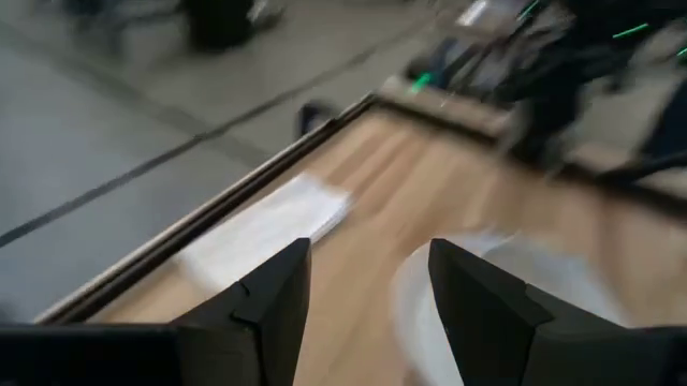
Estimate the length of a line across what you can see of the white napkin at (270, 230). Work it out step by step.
Actual span ≈ 24.5 cm
Edges: (194, 279), (336, 189)
Span in pixels = √((336 - 194)² + (279 - 189)²) = 168 px
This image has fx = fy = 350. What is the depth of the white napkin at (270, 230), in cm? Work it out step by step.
Distance = focal length × actual span / span in pixels = 350 × 24.5 / 168 = 51.0 cm
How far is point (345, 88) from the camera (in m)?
2.920
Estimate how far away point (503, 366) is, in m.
0.068
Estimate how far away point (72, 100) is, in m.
2.413
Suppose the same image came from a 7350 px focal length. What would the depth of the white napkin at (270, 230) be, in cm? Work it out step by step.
Distance = focal length × actual span / span in pixels = 7350 × 24.5 / 168 = 1071.9 cm
